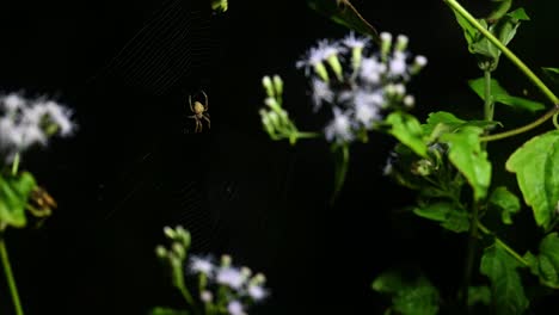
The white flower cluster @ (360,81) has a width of 4.5 centimetres.
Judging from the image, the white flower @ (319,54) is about 1.9 centimetres long.
